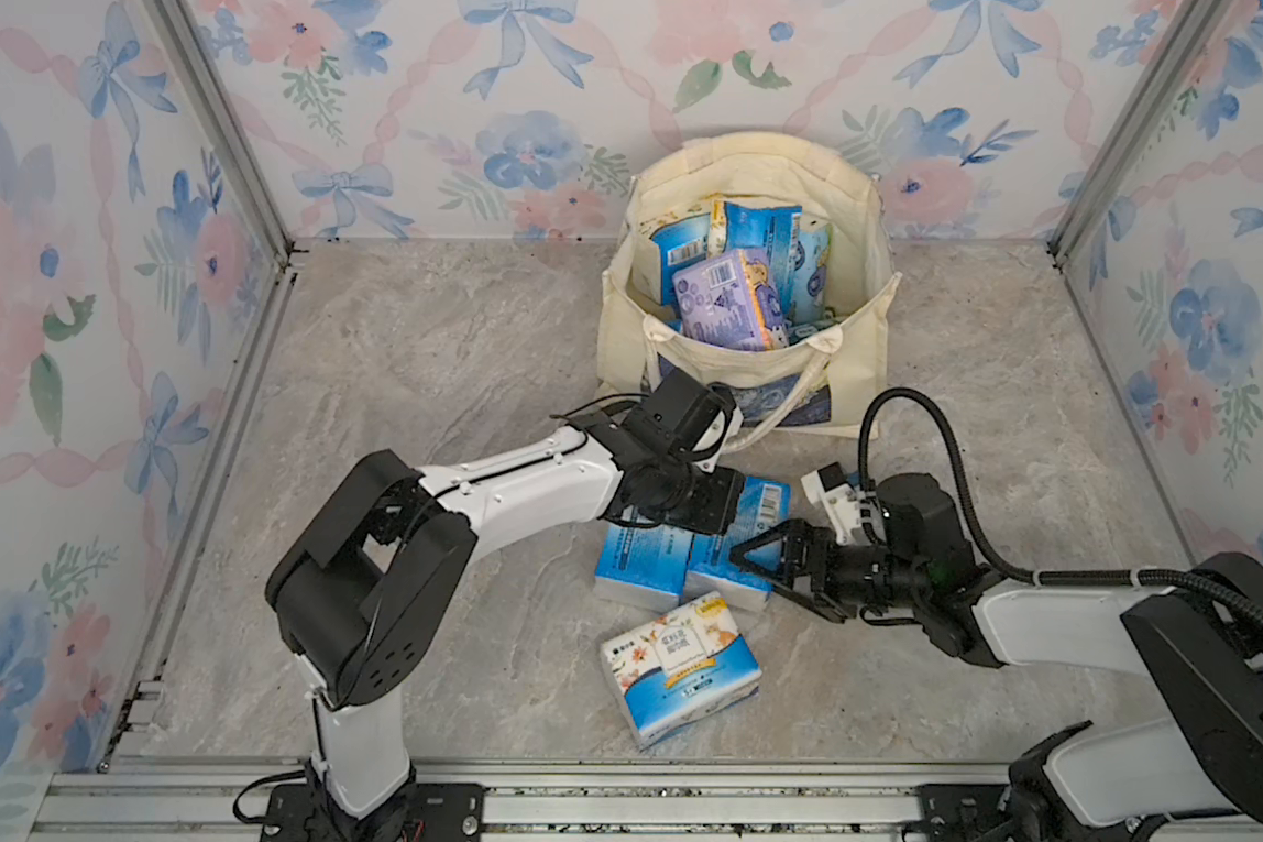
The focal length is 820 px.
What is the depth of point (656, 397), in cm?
73.7
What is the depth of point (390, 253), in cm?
123.0
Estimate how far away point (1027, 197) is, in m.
1.221
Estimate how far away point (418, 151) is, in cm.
114.3
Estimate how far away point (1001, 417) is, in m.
1.050
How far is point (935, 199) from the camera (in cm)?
123.2
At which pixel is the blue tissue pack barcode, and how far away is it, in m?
(747, 229), 0.904 m
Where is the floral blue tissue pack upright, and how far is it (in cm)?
(810, 239), 96.3 cm
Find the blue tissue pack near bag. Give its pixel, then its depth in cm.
(682, 243), 95.5 cm
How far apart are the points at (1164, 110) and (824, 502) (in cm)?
69.6
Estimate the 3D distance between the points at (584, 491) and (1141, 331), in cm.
87.8
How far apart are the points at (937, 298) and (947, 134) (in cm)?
22.9
